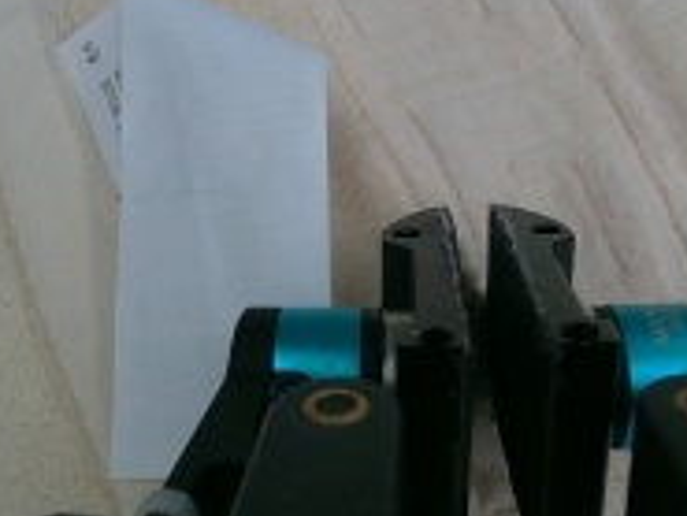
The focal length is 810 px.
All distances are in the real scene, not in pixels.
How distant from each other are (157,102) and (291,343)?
1.88 inches

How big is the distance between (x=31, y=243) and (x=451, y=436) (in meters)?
0.077

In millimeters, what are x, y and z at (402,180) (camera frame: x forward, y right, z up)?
(122, 9, 12)

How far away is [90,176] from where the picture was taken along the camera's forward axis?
12.9cm

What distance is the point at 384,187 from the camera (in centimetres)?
11.6

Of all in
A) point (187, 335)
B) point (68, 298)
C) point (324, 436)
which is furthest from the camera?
point (68, 298)

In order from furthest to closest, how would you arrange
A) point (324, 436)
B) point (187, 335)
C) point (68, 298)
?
point (68, 298)
point (187, 335)
point (324, 436)

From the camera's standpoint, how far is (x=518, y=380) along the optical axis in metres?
0.085

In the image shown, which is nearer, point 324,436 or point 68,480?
point 324,436

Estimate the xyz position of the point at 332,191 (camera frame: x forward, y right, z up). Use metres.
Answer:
(0.109, -0.001, 0.009)

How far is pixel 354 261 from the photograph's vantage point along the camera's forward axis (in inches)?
4.08

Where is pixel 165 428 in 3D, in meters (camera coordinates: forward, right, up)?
(0.093, -0.020, -0.019)

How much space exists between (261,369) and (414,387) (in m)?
0.016

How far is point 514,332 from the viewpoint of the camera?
87 mm

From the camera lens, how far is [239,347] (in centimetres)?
8.4

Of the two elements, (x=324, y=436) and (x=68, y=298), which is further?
(x=68, y=298)

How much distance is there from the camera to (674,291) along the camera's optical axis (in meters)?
0.115

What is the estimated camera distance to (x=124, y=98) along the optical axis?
128 millimetres

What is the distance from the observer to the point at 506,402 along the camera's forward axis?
8.8 centimetres

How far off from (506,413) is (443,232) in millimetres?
23

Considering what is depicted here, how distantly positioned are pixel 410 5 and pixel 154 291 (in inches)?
2.83

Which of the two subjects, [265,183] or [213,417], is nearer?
[213,417]
